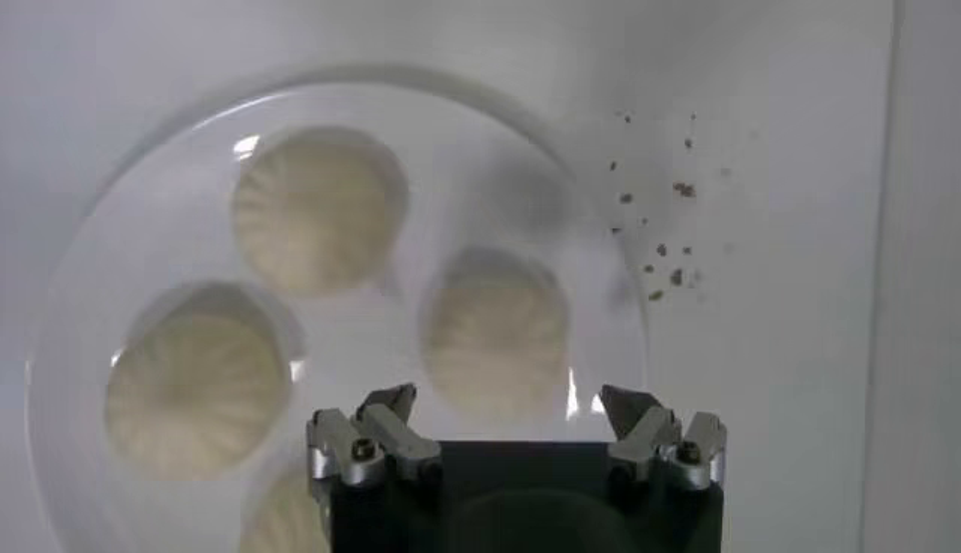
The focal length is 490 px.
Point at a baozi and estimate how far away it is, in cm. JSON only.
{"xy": [496, 338], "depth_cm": 29.5}
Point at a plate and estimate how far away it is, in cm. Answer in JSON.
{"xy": [135, 241], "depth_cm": 25.0}
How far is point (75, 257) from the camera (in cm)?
24.0
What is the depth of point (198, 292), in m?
0.266
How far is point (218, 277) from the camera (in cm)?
26.8
